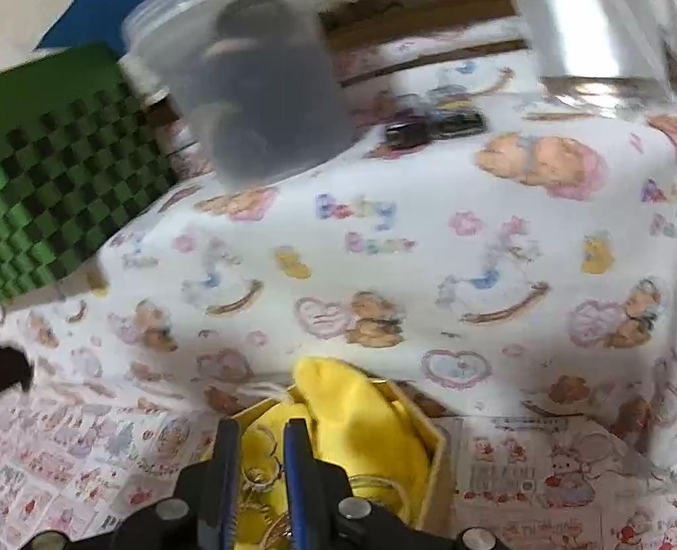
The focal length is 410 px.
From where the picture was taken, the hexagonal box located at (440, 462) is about 5.8 in away.
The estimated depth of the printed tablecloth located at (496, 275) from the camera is 6.0 in.
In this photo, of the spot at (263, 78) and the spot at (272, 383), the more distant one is the spot at (272, 383).
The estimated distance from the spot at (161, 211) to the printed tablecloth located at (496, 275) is 7.1 in.
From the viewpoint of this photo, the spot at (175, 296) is 8.2 in away.
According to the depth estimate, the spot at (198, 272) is 7.8 in from the camera.
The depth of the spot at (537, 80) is 7.7 in.
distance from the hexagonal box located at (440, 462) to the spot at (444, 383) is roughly 2.4 in
